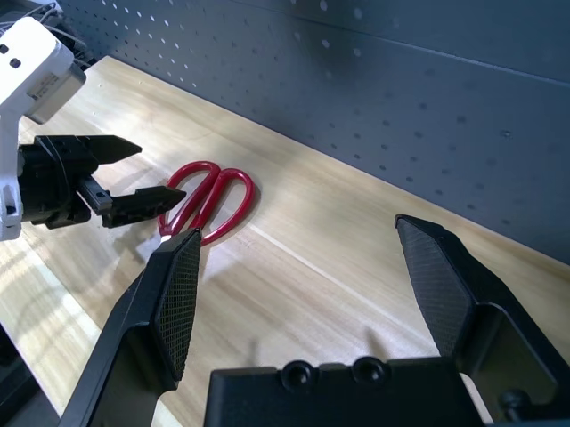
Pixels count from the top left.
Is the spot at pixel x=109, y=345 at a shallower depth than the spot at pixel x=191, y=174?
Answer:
yep
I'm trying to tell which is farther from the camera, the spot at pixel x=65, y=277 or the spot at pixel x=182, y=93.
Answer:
The spot at pixel x=182, y=93 is the more distant one.
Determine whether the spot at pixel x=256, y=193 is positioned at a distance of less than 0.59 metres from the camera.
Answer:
yep
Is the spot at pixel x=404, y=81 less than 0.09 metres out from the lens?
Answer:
nope
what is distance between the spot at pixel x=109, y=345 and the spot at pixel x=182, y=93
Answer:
It's about 0.387 metres.
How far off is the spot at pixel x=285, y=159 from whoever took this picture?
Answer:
That's 0.334 metres.
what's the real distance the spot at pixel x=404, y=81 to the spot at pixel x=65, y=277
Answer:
About 0.316 metres, straight-line.
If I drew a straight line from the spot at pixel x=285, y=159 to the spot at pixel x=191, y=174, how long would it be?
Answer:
That's roughly 0.093 metres.
